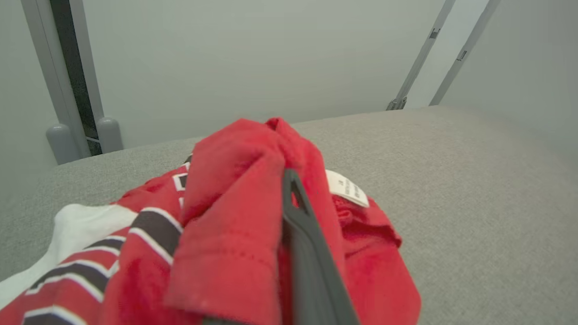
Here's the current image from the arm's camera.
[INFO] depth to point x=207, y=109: 592 mm
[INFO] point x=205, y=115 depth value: 600 mm
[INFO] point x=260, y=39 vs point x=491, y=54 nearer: Point x=260, y=39
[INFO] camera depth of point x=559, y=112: 689 mm
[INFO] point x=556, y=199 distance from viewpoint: 354 mm
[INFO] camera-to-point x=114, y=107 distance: 471 mm
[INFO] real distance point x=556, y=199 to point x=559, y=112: 541 mm
